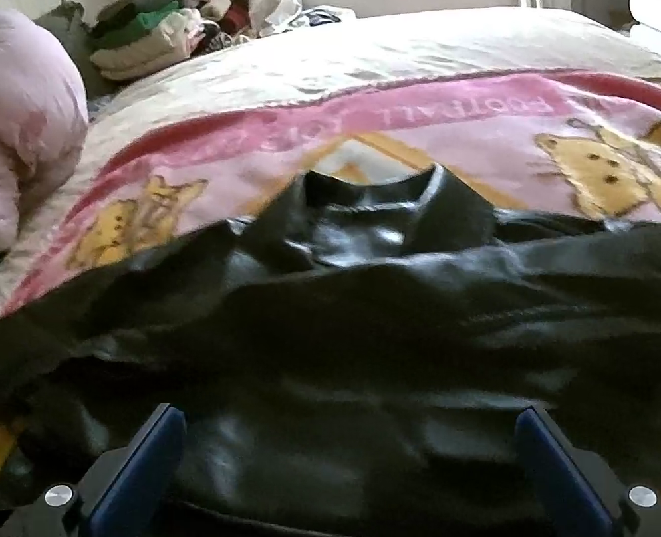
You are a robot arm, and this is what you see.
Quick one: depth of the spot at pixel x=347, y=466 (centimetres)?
16.5 centimetres
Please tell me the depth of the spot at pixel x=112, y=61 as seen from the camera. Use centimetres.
160.8 centimetres
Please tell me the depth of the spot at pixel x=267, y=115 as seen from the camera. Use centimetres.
61.5 centimetres
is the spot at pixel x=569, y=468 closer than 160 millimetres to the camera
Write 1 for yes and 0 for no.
1
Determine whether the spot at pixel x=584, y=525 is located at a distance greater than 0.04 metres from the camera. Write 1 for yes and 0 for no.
1
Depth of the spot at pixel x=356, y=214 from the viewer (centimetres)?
34.1 centimetres
